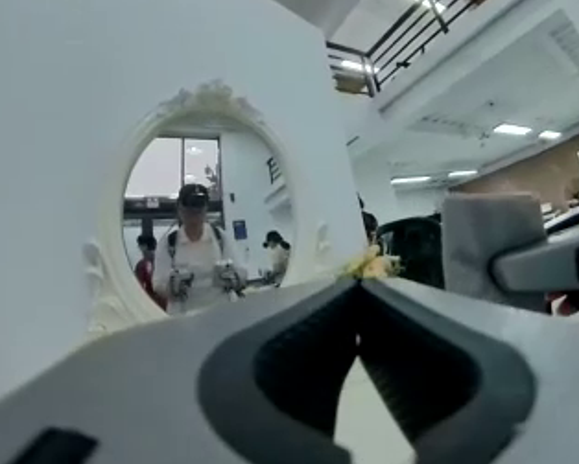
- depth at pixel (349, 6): 3.497 m.
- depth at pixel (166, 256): 0.744 m.
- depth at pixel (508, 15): 1.390 m.
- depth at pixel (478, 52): 1.799 m.
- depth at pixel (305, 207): 0.844 m.
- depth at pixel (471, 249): 0.159 m.
